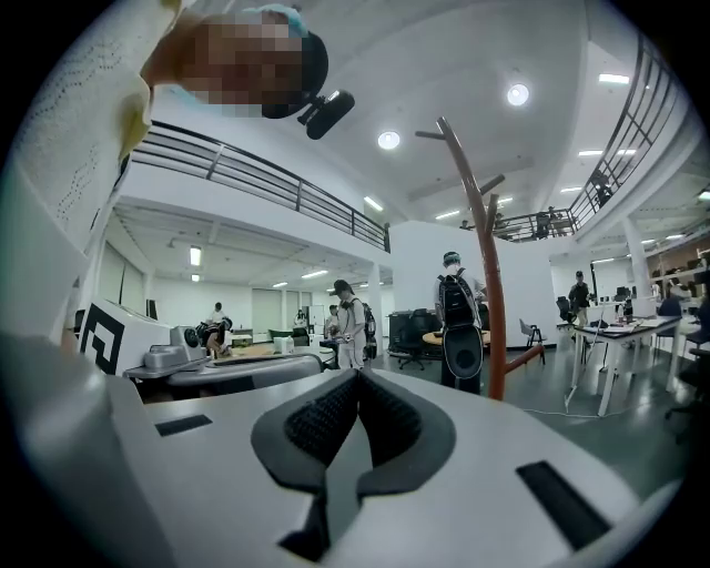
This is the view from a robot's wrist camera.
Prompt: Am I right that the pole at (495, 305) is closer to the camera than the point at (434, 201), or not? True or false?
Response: True

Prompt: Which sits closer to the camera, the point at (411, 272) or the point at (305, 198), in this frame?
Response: The point at (305, 198)

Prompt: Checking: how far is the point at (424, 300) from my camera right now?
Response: Approximately 14.9 feet

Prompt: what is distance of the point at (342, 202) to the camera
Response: Approximately 12.9 feet

